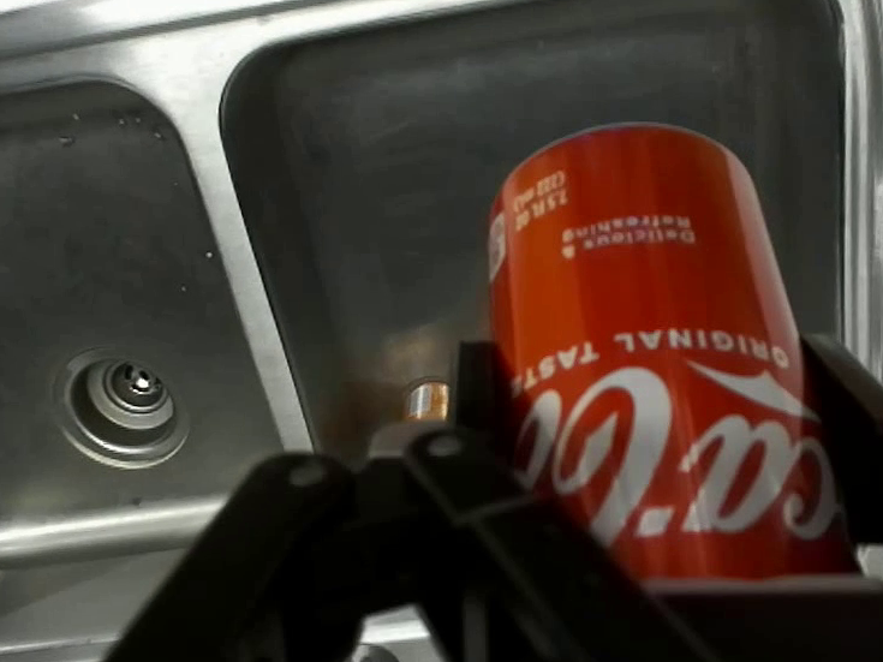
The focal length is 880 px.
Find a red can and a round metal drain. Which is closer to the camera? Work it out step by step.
Red can: pixel (664, 431), depth ≈ 12.8 cm
Round metal drain: pixel (115, 401), depth ≈ 77.9 cm
Comparison: 12.8 < 77.9
Answer: red can
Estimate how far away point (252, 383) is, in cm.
72.8
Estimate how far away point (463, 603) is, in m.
0.107
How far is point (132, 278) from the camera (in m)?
0.691
